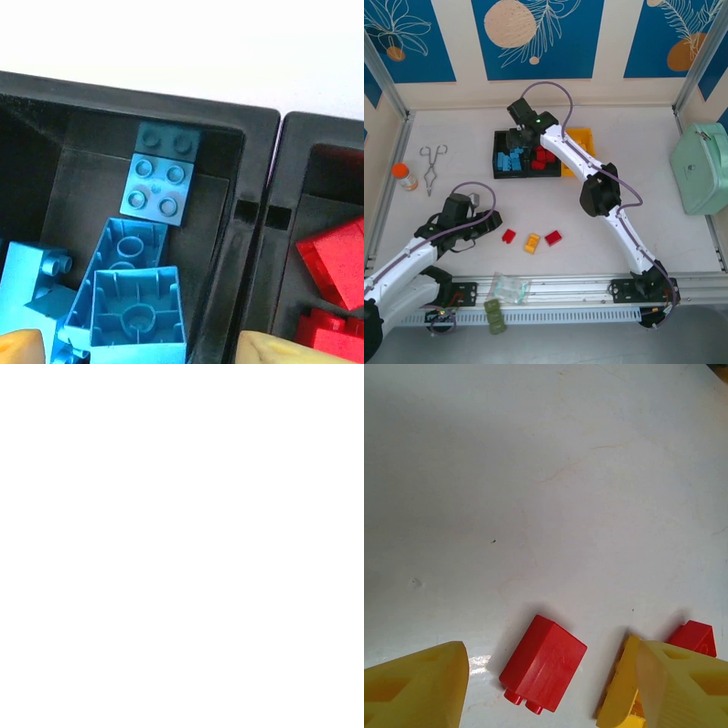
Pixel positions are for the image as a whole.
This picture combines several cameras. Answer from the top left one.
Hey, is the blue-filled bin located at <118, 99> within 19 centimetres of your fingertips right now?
Yes
